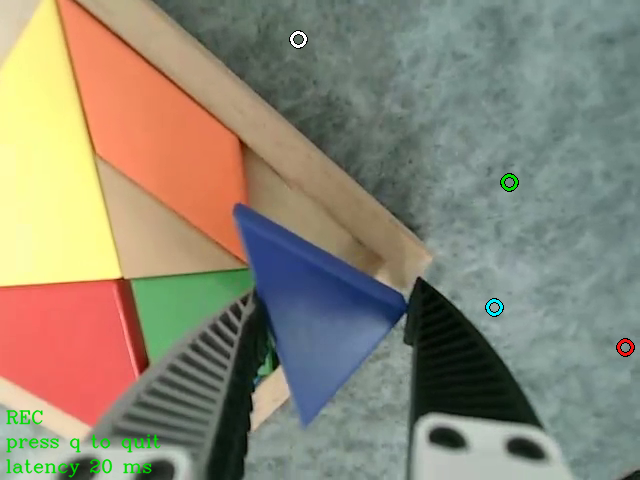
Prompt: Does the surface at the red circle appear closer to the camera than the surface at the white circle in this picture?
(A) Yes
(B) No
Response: (B)

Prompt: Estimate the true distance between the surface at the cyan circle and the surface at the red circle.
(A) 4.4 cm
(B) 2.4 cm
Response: (A)

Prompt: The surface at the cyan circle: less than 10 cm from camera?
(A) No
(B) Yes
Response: (A)

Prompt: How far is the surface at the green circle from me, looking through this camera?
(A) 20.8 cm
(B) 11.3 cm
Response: (B)

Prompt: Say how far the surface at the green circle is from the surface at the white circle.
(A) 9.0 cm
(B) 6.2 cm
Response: (B)

